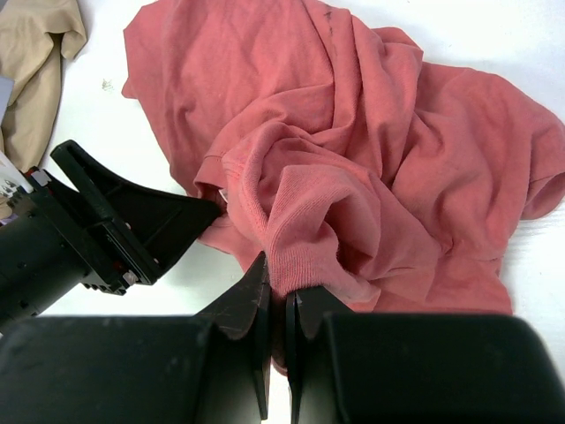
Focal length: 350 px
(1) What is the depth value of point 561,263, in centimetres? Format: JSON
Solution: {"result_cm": 21.9}
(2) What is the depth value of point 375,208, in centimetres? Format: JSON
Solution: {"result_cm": 18.2}
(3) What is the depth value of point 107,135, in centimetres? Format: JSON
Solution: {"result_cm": 39.5}
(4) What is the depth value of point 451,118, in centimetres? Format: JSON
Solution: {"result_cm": 20.9}
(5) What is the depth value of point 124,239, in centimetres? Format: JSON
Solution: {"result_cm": 21.4}
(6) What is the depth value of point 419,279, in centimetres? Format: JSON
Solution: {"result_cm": 22.7}
